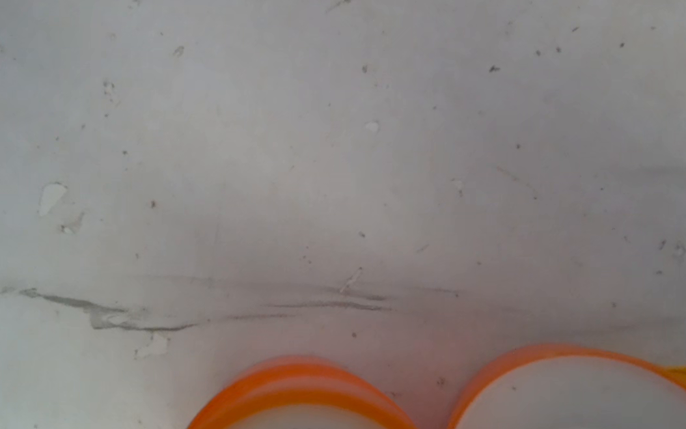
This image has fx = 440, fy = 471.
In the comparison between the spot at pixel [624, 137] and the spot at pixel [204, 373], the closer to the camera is the spot at pixel [204, 373].
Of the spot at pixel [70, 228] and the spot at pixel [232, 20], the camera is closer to the spot at pixel [70, 228].
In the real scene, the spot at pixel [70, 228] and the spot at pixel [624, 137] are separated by 0.191 m, point to point.
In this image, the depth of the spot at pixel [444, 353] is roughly 0.144 m.
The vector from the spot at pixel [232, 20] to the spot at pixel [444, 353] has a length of 0.126 m.
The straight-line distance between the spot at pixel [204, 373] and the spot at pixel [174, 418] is 0.016 m.
